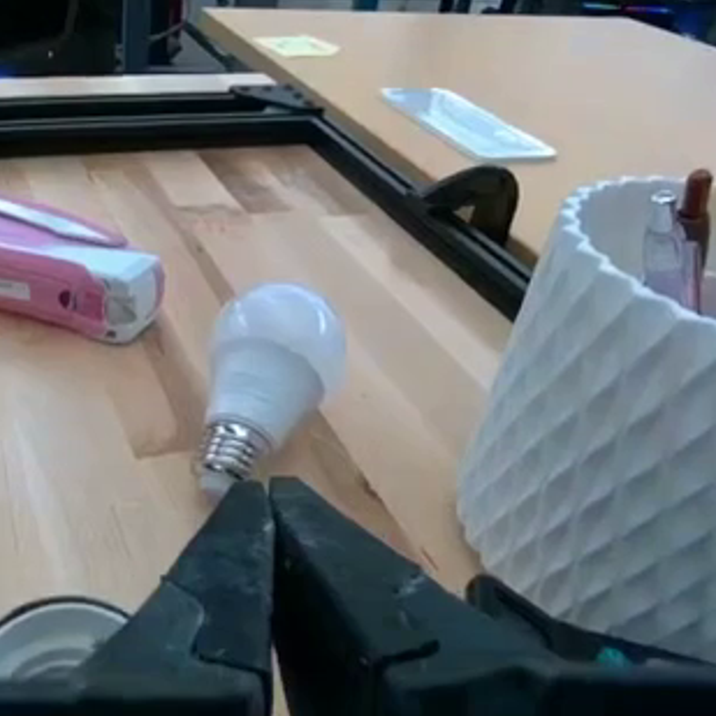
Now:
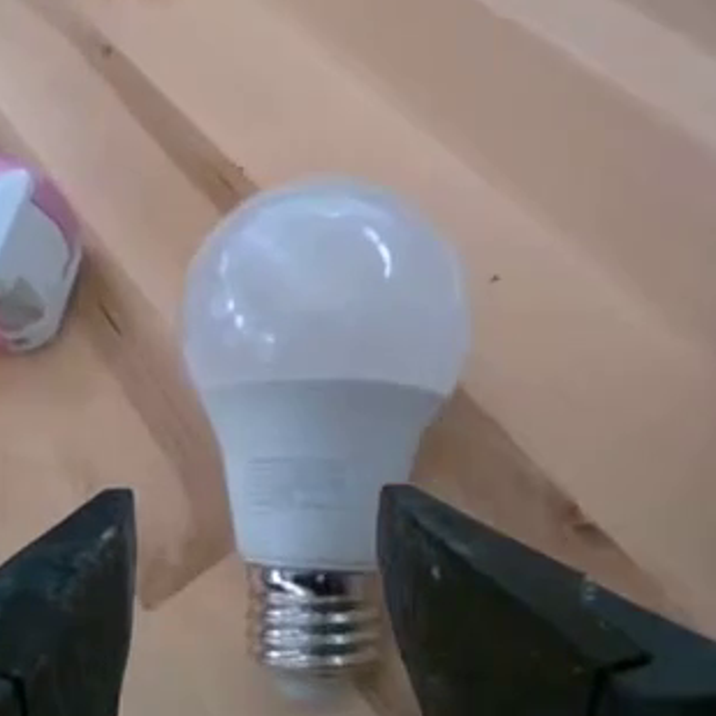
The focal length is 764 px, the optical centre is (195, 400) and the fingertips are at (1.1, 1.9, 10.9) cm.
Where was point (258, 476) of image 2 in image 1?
[235, 383]
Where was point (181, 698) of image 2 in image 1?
[142, 494]
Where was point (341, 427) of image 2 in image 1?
[279, 372]
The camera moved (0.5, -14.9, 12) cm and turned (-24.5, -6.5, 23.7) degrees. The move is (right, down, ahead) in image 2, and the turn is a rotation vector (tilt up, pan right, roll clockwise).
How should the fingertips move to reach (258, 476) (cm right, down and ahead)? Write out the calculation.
Match in image 1: (235, 383)
Lens distortion: small
Corrected for the turn = (235, 383) rotated by (24.5, 6.5, -23.7) degrees = (246, 2)
Disparity in y = 2 − 476 = -474 px
Pixels from centre = 2 − 400 = -398 px
Depth = (focal length × move down − pixels from centre × move ahead) / disparity = (764 × (-14.9) − (-398) × 12) / (-474) = (-11383.6 − (-4776)) / (-474) = -6607.6 / (-474) = 13.9 cm
Right of the camera = (x − centre x) × depth / focal length = (258 − 195) × 13.9 / 764 = 1.1 cm
Down from the camera = (y − centre y) × depth / focal length = (476 − 400) × 13.9 / 764 = 1.4 cm
From the fingertips = (right, down, depth) − fingertips = (1.1, 1.4, 13.9) − (1.1, 1.9, 10.9) = (0.0, -0.5, 3.0) cm
Is that point where the fingertips would close? no
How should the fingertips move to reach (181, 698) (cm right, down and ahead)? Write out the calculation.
Match in image 1: (142, 494)
Lens distortion: small
Corrected for the turn = (142, 494) rotated by (24.5, 6.5, -23.7) degrees = (202, 165)
Disparity in y = 165 − 698 = -533 px
Pixels from centre = 165 − 400 = -235 px
Depth = (focal length × move down − pixels from centre × move ahead) / disparity = (764 × (-14.9) − (-235) × 12) / (-533) = (-11383.6 − (-2820)) / (-533) = -8563.6 / (-533) = 16.1 cm
Right of the camera = (x − centre x) × depth / focal length = (181 − 195) × 16.1 / 764 = -0.3 cm
Down from the camera = (y − centre y) × depth / focal length = (698 − 400) × 16.1 / 764 = 6.3 cm
From the fingertips = (right, down, depth) − fingertips = (-0.3, 6.3, 16.1) − (1.1, 1.9, 10.9) = (-1.4, 4.4, 5.2) cm
Is that point where the fingertips would close? no
